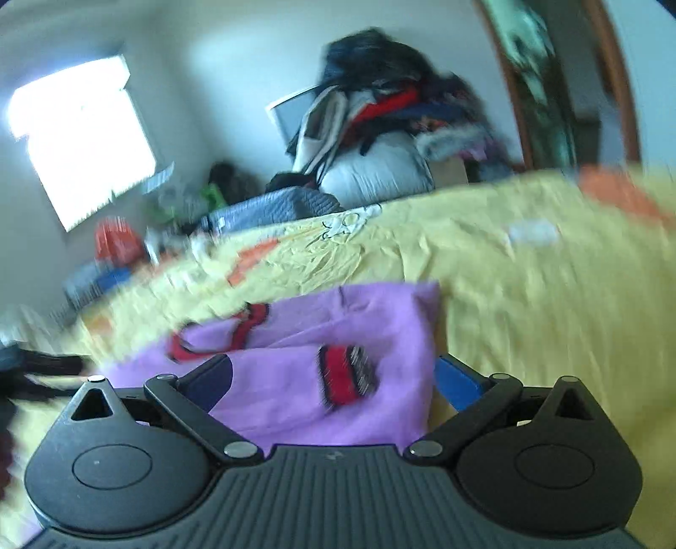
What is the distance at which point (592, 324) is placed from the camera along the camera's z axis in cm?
16.3

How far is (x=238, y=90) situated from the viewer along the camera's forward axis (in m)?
2.29

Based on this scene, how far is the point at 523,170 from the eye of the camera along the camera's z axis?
5.900 feet

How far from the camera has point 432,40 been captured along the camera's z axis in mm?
1508

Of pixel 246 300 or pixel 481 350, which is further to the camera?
pixel 246 300

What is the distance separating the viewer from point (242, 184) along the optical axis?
8.696ft

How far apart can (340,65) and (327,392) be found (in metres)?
1.81

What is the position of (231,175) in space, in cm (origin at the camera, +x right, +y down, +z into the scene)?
(-96.2, -100.8, 267.3)

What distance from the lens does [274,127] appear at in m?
2.41

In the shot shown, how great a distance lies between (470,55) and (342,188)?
124.4 cm

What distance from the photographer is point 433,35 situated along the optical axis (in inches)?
58.46

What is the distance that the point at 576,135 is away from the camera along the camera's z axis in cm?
235.1

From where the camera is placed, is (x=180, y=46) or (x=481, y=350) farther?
(x=180, y=46)

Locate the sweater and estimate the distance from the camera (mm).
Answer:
(380,321), 258 mm

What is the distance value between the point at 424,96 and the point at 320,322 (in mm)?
1702

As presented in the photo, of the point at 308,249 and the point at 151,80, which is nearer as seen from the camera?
the point at 308,249

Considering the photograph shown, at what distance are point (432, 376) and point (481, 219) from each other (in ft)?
0.75

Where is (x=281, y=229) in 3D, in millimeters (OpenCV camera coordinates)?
(-111, -113, 625)

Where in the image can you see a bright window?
[80,135]
